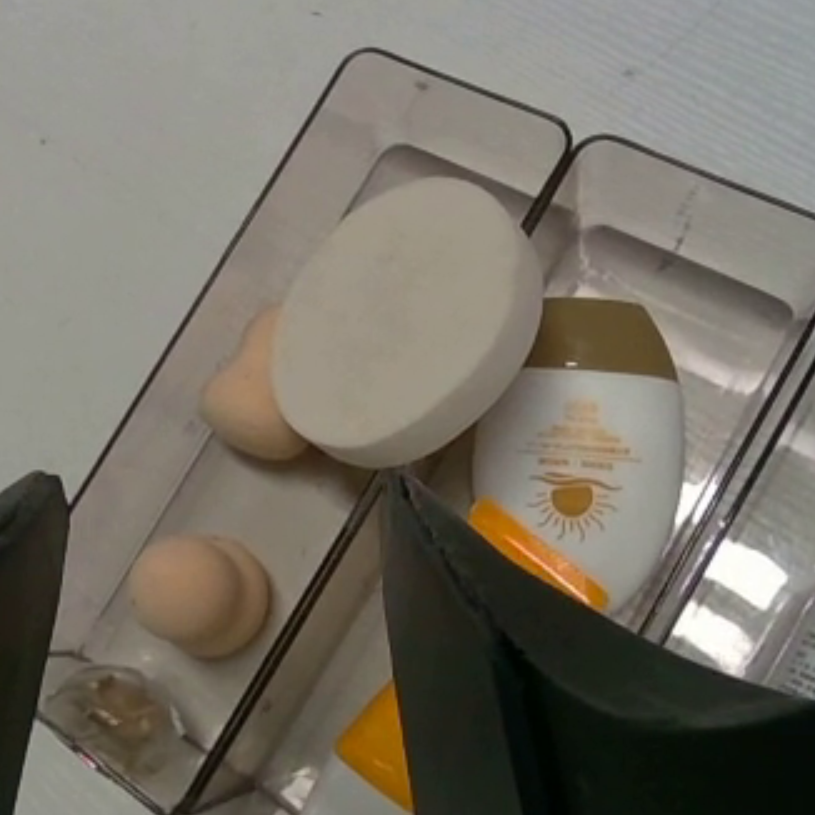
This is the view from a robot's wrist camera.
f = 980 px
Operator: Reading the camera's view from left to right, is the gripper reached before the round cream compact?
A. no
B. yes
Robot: B. yes
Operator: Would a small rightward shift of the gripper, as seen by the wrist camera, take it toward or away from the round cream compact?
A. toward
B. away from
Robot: A. toward
